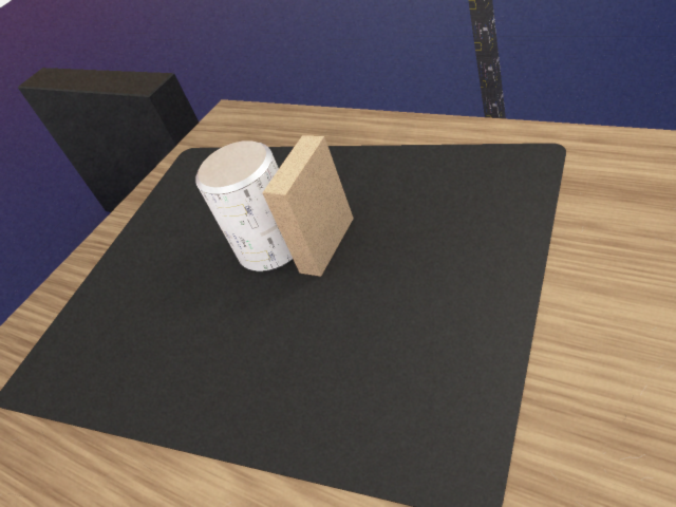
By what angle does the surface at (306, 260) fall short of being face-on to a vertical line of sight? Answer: 90°
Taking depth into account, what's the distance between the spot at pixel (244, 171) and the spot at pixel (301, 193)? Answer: 2.2 inches
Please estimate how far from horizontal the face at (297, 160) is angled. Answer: 0°
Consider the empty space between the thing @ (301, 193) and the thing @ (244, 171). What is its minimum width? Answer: 0.4 inches
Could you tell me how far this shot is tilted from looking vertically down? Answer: 47°
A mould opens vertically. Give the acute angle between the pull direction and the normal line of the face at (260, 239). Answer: 90°
